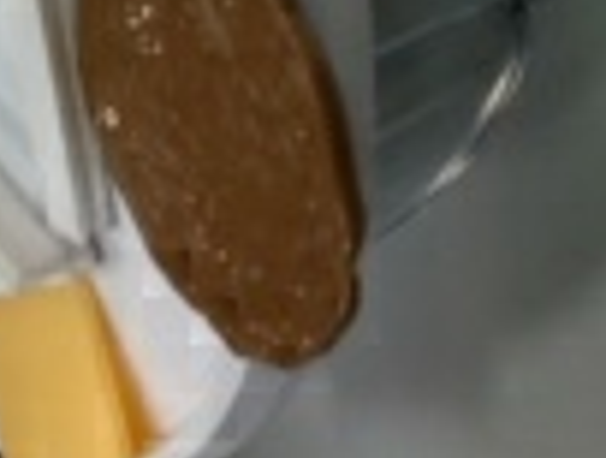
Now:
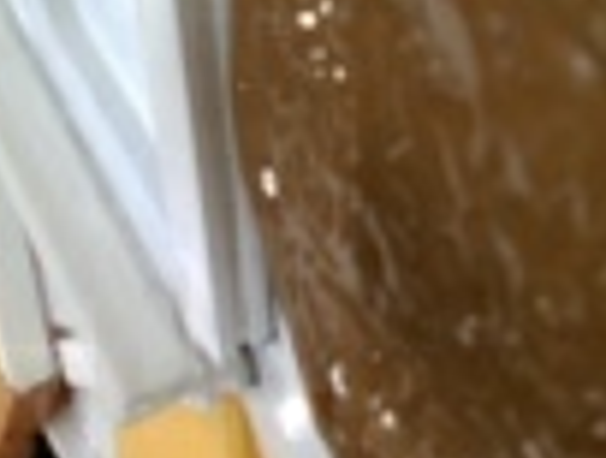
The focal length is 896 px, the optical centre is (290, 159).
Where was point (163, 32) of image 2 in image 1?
[30, 28]
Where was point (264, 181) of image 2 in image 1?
[107, 117]
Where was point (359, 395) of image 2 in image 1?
[182, 228]
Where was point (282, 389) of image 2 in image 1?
[120, 259]
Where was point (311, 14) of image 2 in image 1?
[137, 18]
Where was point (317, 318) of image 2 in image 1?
[152, 192]
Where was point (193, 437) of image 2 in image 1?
[52, 313]
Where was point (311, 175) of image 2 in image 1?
[143, 108]
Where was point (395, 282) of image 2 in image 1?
[199, 157]
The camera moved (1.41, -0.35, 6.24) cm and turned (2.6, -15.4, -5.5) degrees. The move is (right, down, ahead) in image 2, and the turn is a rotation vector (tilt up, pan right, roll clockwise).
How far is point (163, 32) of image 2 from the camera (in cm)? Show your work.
Match in image 1: (30, 28)
Lens distortion: small
Without the rotation = (30, 28) rotated by (-2.6, 15.4, 5.5) degrees = (289, 62)
Parallax in x = 289 - 163 = 126 px
Pixels from centre = 289 - 290 = -1 px
Depth = (focal length · move right - pixels from centre · move ahead) / parallax = (896 · 1.41 - (-1) · 6.24) / 126 = (1263.36 - (-6.24)) / 126 = 1269.6 / 126 = 10.1 cm
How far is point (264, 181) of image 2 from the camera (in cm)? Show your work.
Match in image 1: (107, 117)
Lens distortion: small
Without the rotation = (107, 117) rotated by (-2.6, 15.4, 5.5) degrees = (353, 153)
Parallax in x = 353 - 264 = 89 px
Pixels from centre = 353 - 290 = 63 px
Depth = (focal length · move right - pixels from centre · move ahead) / parallax = (896 · 1.41 - 63 · 6.24) / 89 = (1263.36 - 393.12) / 89 = 870.24 / 89 = 9.8 cm
